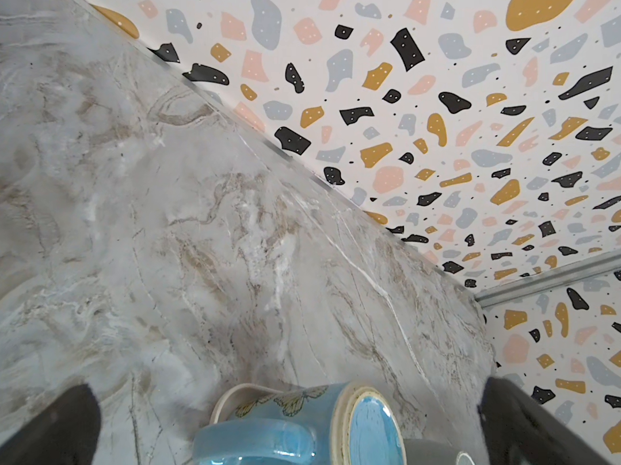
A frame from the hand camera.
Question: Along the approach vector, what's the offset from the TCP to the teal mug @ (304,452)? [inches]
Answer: 3.2 inches

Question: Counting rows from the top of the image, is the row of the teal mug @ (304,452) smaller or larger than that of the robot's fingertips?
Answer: Larger

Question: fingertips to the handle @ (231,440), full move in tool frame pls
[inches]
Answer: Left 1.4 inches; down 5.7 inches; forward 3.4 inches

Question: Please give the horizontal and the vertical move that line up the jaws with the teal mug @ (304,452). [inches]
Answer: Right 0.4 inches; down 6.0 inches

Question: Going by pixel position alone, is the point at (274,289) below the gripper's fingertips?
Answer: No

